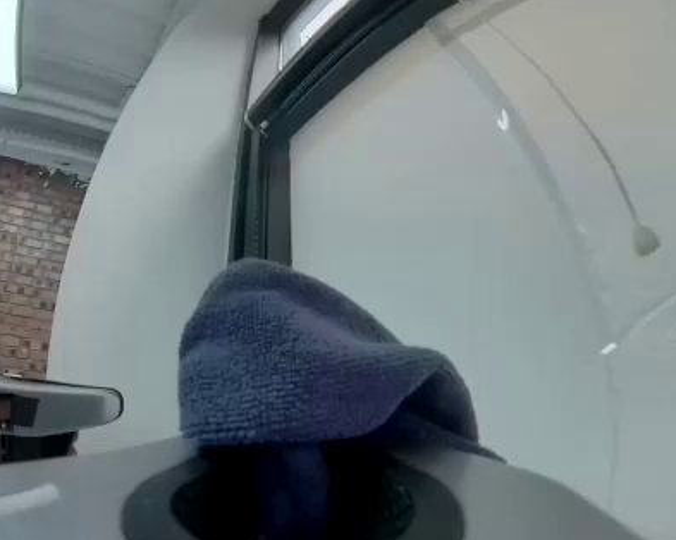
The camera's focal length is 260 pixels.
<question>Estimate the distance between the camera and the spot at pixel (262, 86). I need it in millimeters. A rough figure will do. Number only.</question>
<answer>701</answer>
<question>Could you check if the spot at pixel (226, 138) is closer to the camera than 800 mm?</question>
<answer>yes</answer>
<question>As seen in the photo, which lies farther from the camera: the spot at pixel (456, 160) or the spot at pixel (406, 121)?</question>
<answer>spot at pixel (406, 121)</answer>
<question>How far does the spot at pixel (389, 269) lie from the point of view of this shot? I need it in millimeters. A rough figure will do. Number only.</question>
<answer>334</answer>
<question>In three-dimensional space, how far apart are the spot at pixel (456, 160) and the spot at pixel (262, 86)? I need it in millimeters. A rough figure will do. Number only.</question>
<answer>692</answer>
<question>is the spot at pixel (203, 224) further away than 200 mm from cam</question>
<answer>yes</answer>
<question>Can you tell how far the spot at pixel (350, 191) is from the camera? I need it in millimeters. A rough figure will do. Number only.</question>
<answer>420</answer>
